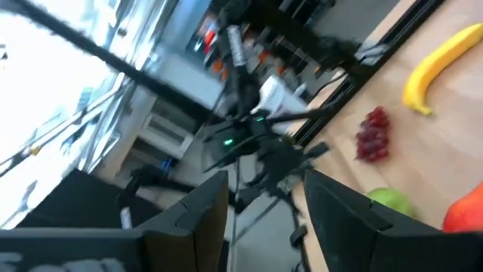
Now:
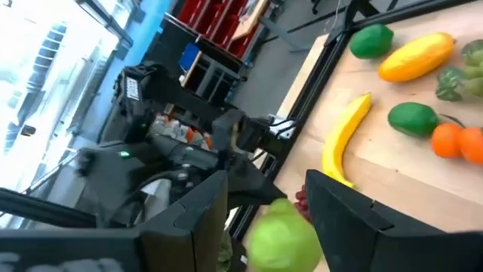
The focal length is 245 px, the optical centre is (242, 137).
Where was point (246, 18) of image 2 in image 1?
out of view
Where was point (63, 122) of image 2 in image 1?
[148, 28]
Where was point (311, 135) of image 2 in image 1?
[400, 63]
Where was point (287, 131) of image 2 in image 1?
[372, 57]
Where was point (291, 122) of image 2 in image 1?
[381, 48]
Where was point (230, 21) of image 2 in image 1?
out of view
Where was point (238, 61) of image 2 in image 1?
out of view
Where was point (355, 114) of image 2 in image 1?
[462, 42]
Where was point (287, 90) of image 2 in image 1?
[379, 21]
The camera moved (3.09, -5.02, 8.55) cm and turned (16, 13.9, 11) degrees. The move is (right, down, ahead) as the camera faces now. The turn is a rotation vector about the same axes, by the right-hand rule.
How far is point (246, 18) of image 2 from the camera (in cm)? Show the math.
Match in image 1: out of view, so can't triangulate
Estimated depth ≈ 256.9 cm
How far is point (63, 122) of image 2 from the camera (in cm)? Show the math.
Match in image 1: (148, 28)
Lens distortion: small
With the camera's turn undone = (148, 28) rotated by (-16, -13.9, -11) degrees = (67, 120)
Disparity in x = 67 − 63 = 4 px, too small to triangulate
Estimated depth ≈ 411.0 cm
